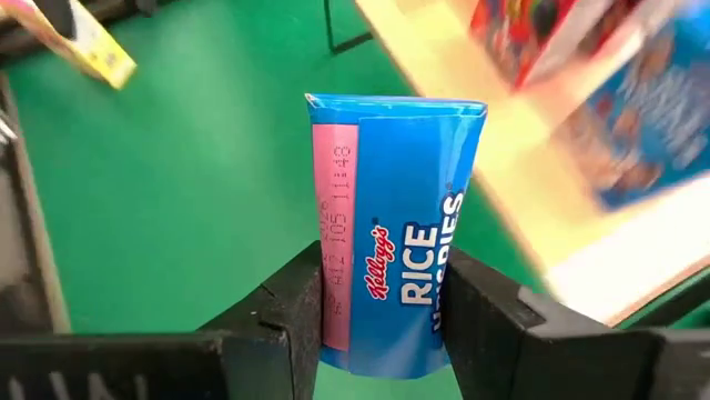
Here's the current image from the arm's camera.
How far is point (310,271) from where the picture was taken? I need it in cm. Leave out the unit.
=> 8.2
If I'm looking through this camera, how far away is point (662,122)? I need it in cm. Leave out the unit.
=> 19.3
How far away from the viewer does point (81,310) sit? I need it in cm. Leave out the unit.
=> 39.0
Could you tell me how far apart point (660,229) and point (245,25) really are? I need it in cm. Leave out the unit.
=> 52.0
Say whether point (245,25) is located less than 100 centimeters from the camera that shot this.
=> yes
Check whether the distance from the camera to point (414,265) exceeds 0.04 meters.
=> yes
